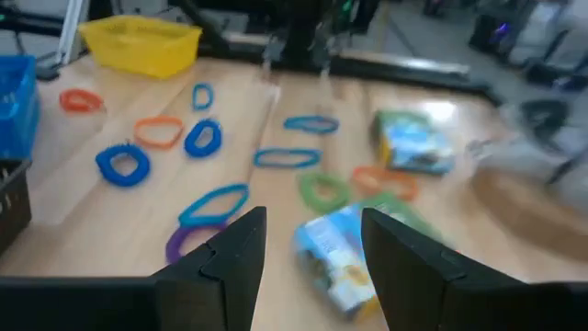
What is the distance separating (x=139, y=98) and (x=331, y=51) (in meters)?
0.369

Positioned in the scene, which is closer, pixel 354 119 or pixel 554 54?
pixel 354 119

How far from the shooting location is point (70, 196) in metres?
0.259

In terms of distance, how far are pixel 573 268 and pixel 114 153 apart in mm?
443

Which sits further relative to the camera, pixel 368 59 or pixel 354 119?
pixel 368 59

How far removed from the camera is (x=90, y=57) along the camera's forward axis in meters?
0.500

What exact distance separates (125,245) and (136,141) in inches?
5.72

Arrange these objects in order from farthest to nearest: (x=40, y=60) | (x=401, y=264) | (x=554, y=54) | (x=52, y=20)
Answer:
1. (x=554, y=54)
2. (x=52, y=20)
3. (x=40, y=60)
4. (x=401, y=264)

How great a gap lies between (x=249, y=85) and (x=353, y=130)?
0.189 metres

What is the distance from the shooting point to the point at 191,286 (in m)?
0.044

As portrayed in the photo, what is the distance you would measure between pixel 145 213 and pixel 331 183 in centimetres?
17.8

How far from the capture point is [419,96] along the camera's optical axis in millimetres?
537

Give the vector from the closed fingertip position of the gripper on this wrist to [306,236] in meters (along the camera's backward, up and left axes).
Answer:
(-0.113, -0.034, 0.000)

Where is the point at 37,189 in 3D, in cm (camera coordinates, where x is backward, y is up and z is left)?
(-26.0, -2.1, 22.5)

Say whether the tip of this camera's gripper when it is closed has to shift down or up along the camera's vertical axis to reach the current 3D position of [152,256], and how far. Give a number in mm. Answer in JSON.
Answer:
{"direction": "down", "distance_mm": 50}

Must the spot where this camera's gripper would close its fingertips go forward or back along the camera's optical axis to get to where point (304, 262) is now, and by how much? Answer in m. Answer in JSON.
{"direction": "forward", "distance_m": 0.126}

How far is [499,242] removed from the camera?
276 millimetres

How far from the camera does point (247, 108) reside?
423 mm

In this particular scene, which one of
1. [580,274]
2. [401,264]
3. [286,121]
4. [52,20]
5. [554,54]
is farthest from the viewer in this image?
[554,54]

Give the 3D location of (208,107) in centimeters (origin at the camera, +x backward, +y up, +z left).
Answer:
(-41.1, 8.2, 11.6)

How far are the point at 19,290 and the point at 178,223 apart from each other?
228 millimetres

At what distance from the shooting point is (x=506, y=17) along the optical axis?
11.938 feet

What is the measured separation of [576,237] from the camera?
258 millimetres

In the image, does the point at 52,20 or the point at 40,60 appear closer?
the point at 40,60

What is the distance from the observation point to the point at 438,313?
6.1 centimetres

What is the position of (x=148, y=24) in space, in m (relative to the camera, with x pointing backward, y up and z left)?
(-0.522, 0.251, 0.254)

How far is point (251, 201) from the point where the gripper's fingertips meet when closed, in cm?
17.8
